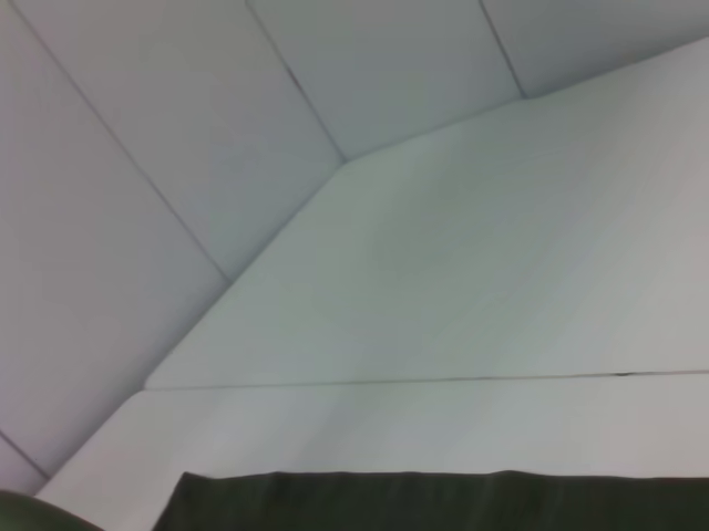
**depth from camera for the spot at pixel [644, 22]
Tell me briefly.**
888 mm or so.

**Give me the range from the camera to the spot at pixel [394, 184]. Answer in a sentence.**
That's 1070 mm.

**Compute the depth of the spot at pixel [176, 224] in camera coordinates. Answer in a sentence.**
I'd say 1068 mm.

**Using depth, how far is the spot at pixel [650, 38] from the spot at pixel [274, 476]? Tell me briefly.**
737 mm

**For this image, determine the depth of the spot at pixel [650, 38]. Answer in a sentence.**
It's about 896 mm away.

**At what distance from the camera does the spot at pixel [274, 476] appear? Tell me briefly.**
Depth: 585 mm.

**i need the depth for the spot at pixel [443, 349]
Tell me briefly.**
613 mm from the camera.

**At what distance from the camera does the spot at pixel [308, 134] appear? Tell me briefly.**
Approximately 1262 mm.

